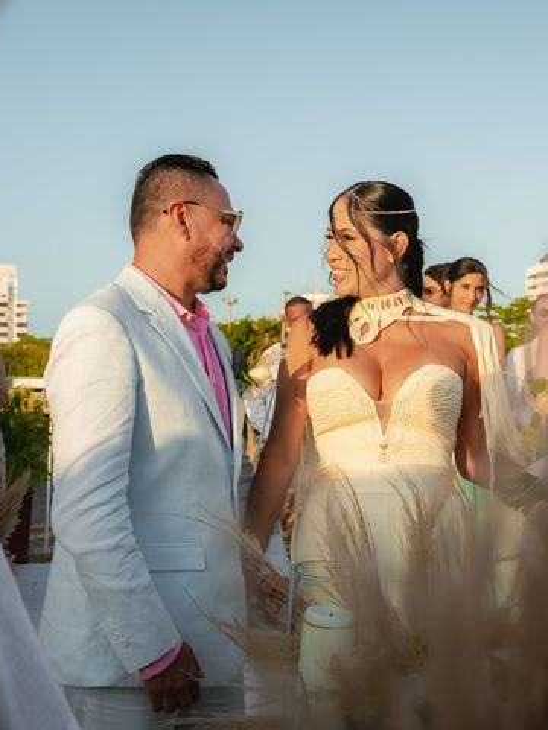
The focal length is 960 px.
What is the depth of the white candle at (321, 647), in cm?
97.2
